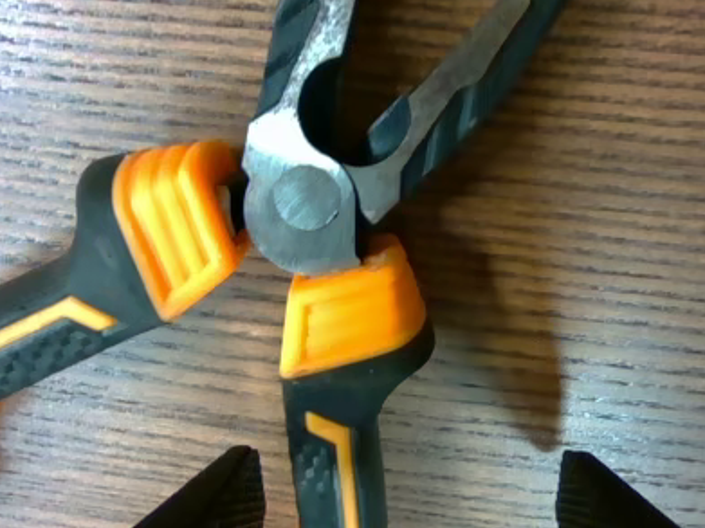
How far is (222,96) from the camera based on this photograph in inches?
3.33

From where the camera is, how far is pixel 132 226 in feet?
0.24

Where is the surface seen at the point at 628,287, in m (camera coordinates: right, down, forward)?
(0.043, 0.004, 0.088)

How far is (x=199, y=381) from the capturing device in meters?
0.10

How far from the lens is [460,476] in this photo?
0.11 meters

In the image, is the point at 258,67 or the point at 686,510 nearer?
the point at 258,67

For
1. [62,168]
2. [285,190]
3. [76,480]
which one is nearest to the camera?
[285,190]

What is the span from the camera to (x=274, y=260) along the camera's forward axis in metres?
0.07

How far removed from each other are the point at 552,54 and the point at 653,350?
0.05 meters

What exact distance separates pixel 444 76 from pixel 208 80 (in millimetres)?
34

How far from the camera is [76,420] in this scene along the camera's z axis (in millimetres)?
111

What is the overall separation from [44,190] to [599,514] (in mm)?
92

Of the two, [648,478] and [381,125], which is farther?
[648,478]

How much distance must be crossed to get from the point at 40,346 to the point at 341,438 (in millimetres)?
42

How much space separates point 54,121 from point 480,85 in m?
0.06

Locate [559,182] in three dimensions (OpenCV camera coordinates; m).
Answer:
(0.030, -0.012, 0.083)

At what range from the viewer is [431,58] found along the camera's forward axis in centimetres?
7.9

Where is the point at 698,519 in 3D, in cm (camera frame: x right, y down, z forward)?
(6.5, 4.9, 10.4)

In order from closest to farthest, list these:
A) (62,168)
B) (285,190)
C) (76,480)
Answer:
(285,190)
(62,168)
(76,480)

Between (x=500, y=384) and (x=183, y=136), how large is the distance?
0.06 metres

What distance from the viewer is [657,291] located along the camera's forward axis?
0.09 m

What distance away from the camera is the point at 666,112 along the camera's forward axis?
0.253 ft
